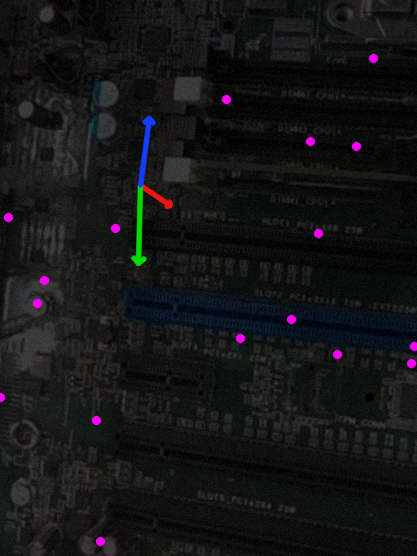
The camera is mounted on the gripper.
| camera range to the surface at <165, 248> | 19.2 cm |
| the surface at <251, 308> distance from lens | 19.0 cm |
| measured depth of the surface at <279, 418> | 19.5 cm |
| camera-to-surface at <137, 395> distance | 20.1 cm |
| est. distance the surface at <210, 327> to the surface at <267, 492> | 5.1 cm |
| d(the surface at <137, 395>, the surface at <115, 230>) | 5.0 cm |
